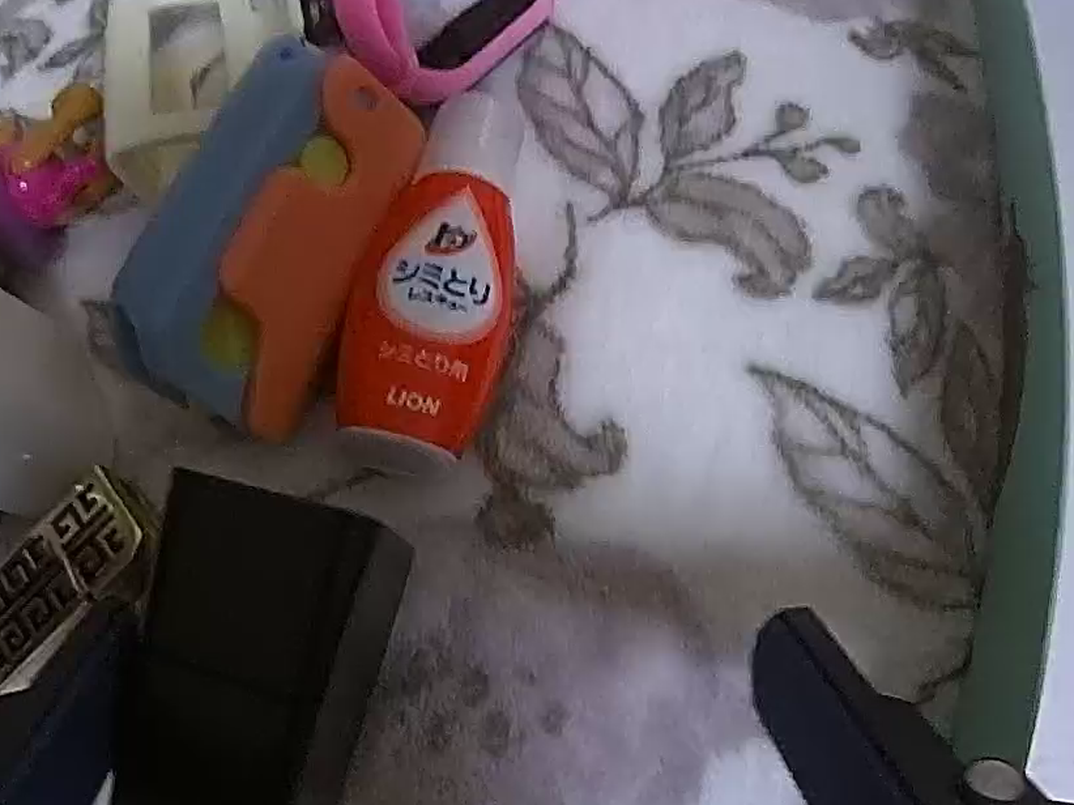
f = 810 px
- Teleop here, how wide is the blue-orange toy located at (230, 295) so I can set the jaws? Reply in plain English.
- The true width of the blue-orange toy located at (230, 295) is 0.036 m.
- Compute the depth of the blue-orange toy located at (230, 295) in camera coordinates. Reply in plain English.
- In camera coordinates, the blue-orange toy located at (230, 295) has a depth of 0.130 m.
